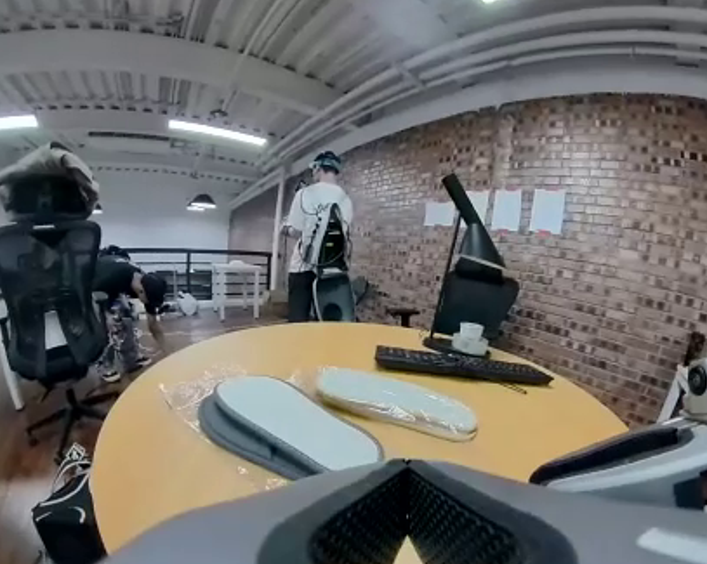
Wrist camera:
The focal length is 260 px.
How far from the camera would you say the spot at pixel [454, 262] is? Answer in meters. Leave out the unit.
=> 2.05
Estimate the camera's range to the spot at pixel [207, 167]. Answer in meters. Leave out the unit.
=> 5.33
what depth is the spot at pixel [579, 120] at
Answer in meters. Leave out the unit.
=> 1.28
Can you see whether the spot at pixel [369, 429] or the spot at pixel [542, 214] is farther from the camera?
=> spot at pixel [542, 214]
For this image, determine the depth of the spot at pixel [297, 356]. Answer in meters. Leave out the unit.
=> 0.60
In the actual world, the spot at pixel [579, 120] is how far from the spot at pixel [454, 262]? Answer in meters. Leave out the unit.
=> 1.40
